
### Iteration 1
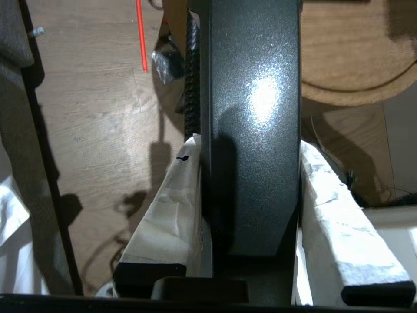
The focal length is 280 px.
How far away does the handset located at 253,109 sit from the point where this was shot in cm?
Approx. 8.8 cm.
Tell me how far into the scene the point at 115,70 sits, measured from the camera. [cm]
Approx. 83.8 cm.
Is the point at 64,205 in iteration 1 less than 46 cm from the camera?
No.
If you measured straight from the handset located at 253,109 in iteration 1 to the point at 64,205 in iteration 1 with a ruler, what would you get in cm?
Approx. 83.4 cm.

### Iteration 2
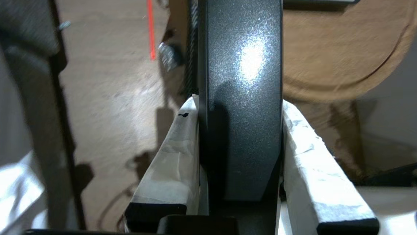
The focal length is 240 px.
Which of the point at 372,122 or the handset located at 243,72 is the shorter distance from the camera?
The handset located at 243,72.
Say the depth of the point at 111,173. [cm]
Approx. 79.6 cm.
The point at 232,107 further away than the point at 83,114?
No.
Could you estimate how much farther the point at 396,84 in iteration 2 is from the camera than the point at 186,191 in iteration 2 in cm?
Approx. 79.6 cm.

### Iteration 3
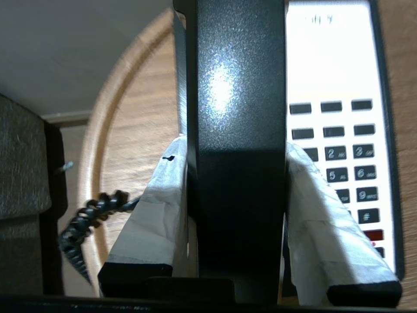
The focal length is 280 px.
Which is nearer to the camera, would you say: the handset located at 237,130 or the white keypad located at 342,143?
The handset.
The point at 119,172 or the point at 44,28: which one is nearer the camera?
The point at 119,172.
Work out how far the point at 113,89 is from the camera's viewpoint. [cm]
Approx. 24.6 cm.
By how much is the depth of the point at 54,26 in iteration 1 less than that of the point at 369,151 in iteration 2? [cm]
22.1 cm.

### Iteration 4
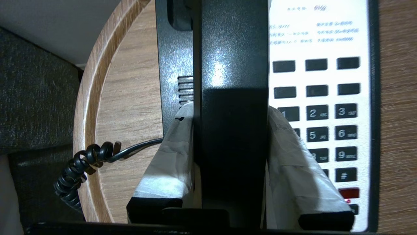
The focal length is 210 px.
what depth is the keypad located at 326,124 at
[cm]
Approx. 16.9 cm.
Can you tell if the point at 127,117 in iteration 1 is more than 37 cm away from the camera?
Yes.

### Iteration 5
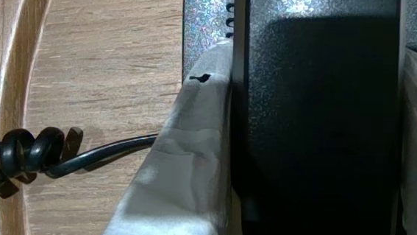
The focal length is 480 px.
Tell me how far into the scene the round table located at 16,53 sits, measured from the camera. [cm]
Approx. 19.2 cm.
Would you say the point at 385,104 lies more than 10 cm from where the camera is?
No.
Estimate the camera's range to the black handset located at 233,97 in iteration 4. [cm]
Approx. 11.2 cm.
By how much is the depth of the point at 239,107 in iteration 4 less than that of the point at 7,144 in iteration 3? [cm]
44.6 cm.
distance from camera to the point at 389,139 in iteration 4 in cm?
Approx. 19.6 cm.
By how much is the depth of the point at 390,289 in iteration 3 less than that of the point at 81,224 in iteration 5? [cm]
12.8 cm.
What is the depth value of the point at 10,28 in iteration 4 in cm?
Approx. 44.7 cm.
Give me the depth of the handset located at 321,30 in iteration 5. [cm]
Approx. 8.8 cm.
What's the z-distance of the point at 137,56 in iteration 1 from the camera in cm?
Approx. 85.5 cm.
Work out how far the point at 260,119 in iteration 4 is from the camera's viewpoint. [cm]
Approx. 11.3 cm.
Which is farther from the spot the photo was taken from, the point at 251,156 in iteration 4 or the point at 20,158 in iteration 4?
The point at 20,158 in iteration 4.
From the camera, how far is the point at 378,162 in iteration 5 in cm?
Approx. 8.6 cm.
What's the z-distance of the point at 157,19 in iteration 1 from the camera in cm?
Approx. 87.4 cm.
